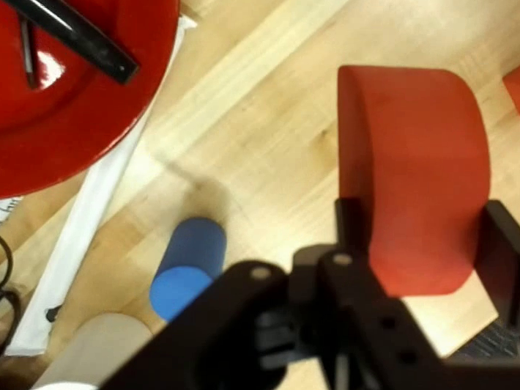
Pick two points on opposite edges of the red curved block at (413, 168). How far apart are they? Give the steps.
Physical size ≈ 7.5 cm
Endpoints: (412, 68), (416, 295)
Size in the image = √((416 − 412)² + (295 − 68)²) = 227 px
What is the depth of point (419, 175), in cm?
15.7
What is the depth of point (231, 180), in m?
0.377
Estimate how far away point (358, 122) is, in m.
0.172
